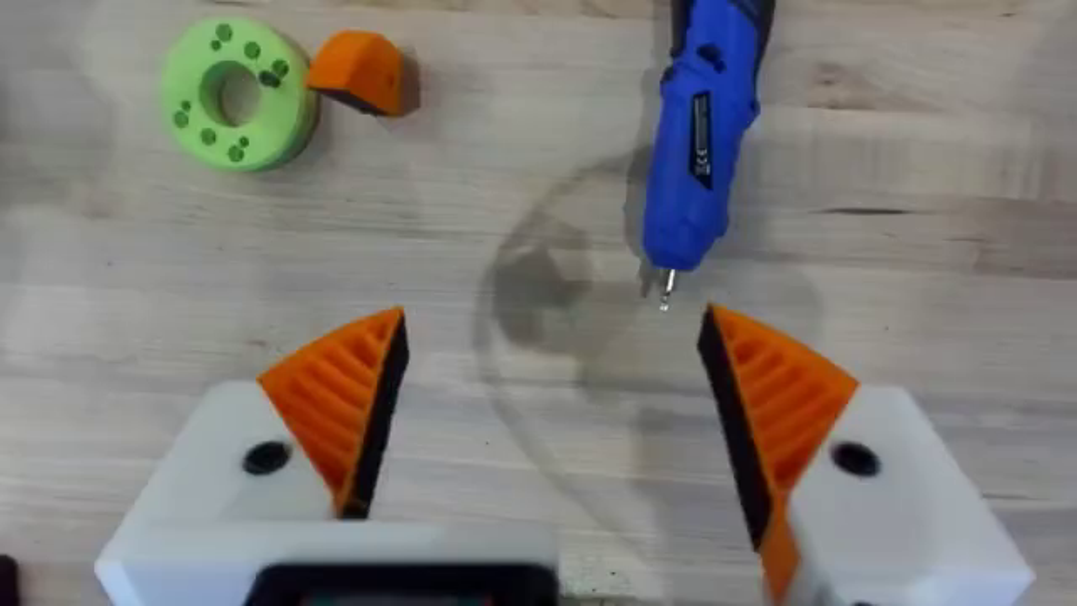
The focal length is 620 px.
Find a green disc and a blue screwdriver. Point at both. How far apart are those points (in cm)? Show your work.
Green disc: at (248, 145), depth ≈ 36.6 cm
Blue screwdriver: at (719, 26), depth ≈ 32.3 cm
Gap across the image ≈ 27.4 cm
Depth gap = 36.6 - 32.3 = 4.3 cm
Distance = sqrt(gap across the image^2 + depth gap^2) = sqrt(27.4^2 + 4.3^2) = 27.7 cm
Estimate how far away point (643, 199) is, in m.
0.375
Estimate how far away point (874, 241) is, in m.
0.370
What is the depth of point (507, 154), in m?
0.377
